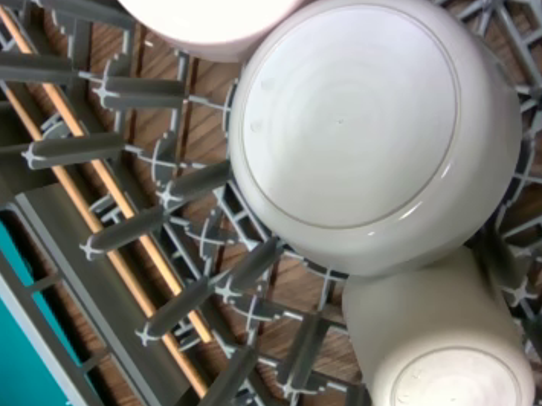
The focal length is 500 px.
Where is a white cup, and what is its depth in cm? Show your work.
Location: (446, 373)
Endpoints: (364, 380), (516, 330)
Apparent span = √((516 - 364)² + (380 - 330)²) = 160 px
Actual span ≈ 5.8 cm
Distance = focal length × actual span / apparent span = 500 × 5.8 / 160 = 18.1 cm
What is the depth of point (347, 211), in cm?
17.4
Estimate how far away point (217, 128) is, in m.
0.293
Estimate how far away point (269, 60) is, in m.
0.192
